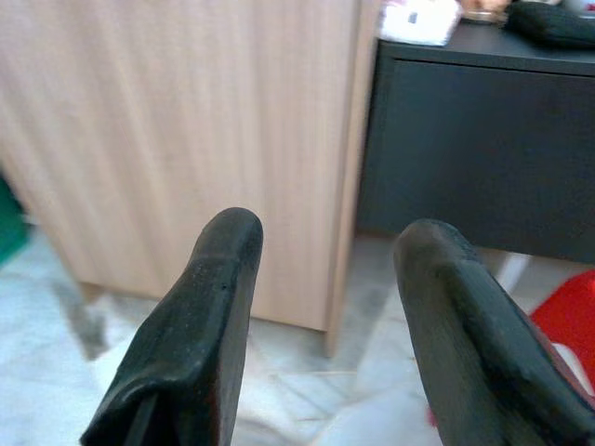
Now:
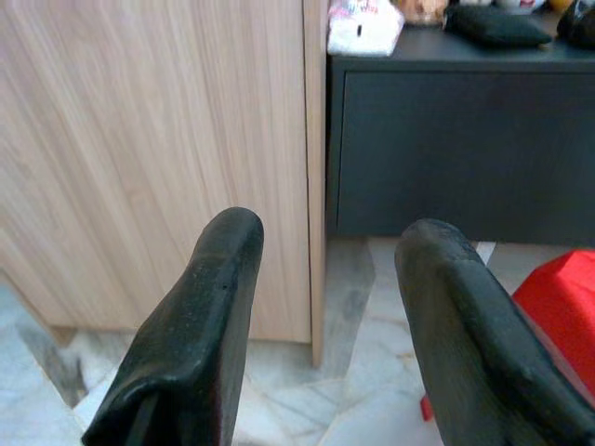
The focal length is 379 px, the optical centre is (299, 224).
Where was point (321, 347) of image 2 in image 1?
[335, 339]
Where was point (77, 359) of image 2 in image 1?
[101, 316]
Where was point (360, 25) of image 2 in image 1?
[415, 13]
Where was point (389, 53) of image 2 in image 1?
[443, 43]
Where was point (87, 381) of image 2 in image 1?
[108, 338]
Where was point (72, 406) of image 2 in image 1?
[90, 359]
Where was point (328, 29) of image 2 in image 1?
[383, 14]
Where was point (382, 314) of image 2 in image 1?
[401, 315]
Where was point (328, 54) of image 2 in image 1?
[380, 39]
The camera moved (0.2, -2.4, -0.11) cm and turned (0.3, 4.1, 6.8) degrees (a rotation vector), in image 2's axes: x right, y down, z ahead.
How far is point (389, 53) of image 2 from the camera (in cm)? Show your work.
In image 1: (443, 43)
Lens distortion: small
With the camera's turn undone = (443, 43) rotated by (-0.3, -4.1, -6.8) degrees = (391, 36)
Shift in y = 36 - 53 = -17 px
Pixels from centre = 36 - 224 = -188 px
Depth = (focal length · move down - pixels from centre · move ahead) / shift = (379 · (-2.4) - (-188) · (-0.11)) / (-17) = (-909.6 - 20.68) / (-17) = -930.28 / (-17) = 54.7 cm
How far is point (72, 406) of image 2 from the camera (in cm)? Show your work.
In image 1: (90, 359)
Lens distortion: small
With the camera's turn undone = (90, 359) rotated by (-0.3, -4.1, -6.8) degrees = (71, 394)
Shift in y = 394 - 406 = -12 px
Pixels from centre = 394 - 224 = 170 px
Depth = (focal length · move down - pixels from centre · move ahead) / shift = (379 · (-2.4) - 170 · (-0.11)) / (-12) = (-909.6 - (-18.7)) / (-12) = -890.9 / (-12) = 74.2 cm
